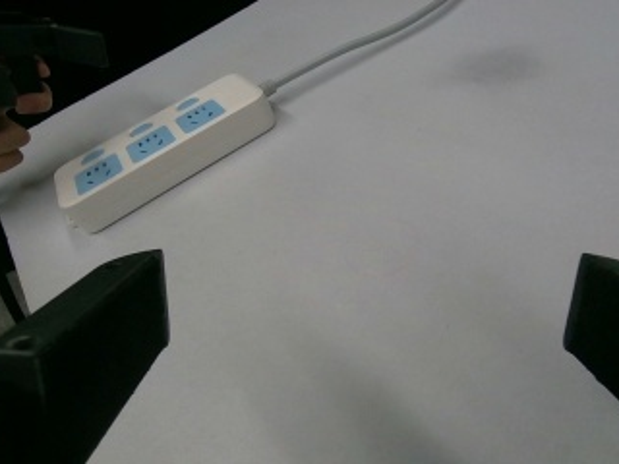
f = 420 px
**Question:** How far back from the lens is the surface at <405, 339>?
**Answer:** 179 millimeters

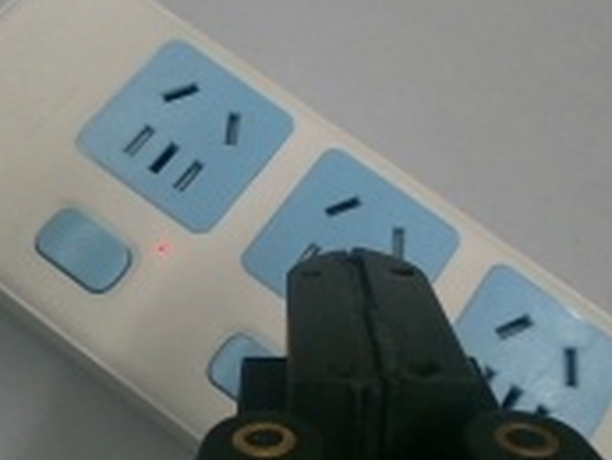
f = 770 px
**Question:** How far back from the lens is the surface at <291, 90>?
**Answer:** 201 millimeters

